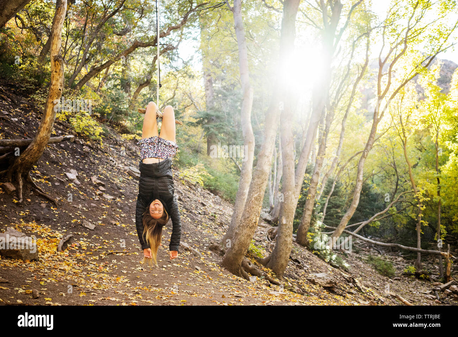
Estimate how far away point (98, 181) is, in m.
8.008
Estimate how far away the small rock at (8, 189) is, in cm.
569.1
